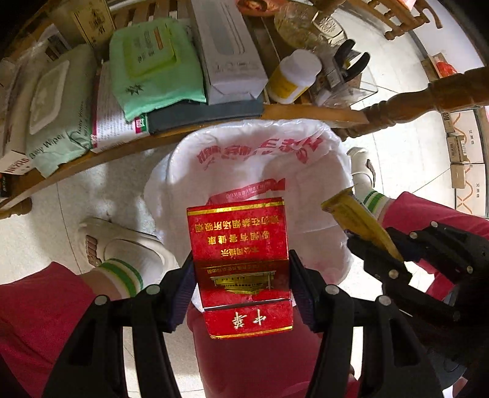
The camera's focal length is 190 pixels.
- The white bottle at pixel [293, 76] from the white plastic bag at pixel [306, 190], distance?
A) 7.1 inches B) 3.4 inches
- A
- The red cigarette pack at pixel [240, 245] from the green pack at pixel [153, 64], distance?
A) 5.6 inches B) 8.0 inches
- B
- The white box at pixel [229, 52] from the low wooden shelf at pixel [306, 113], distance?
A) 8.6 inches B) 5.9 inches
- B
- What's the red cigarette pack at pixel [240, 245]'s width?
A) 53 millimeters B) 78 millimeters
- A
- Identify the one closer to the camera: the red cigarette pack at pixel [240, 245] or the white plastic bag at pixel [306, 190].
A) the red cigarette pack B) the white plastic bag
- A
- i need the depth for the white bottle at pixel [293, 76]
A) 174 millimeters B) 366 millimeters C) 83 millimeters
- A
